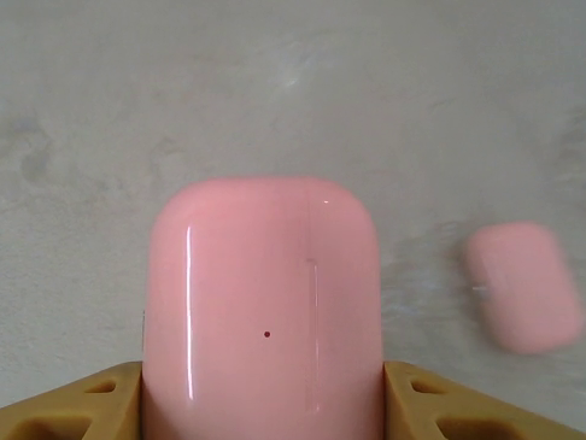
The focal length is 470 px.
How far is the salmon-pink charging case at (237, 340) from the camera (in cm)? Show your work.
True size: about 4.3 cm
Endpoints: (144, 340), (381, 340)
Apparent size = 381 - 144 = 237 px
Depth = focal length * true size / apparent size = 470 * 4.3 / 237 = 8.5 cm
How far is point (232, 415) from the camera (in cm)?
7.8
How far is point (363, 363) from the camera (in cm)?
8.2
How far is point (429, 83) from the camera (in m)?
0.267
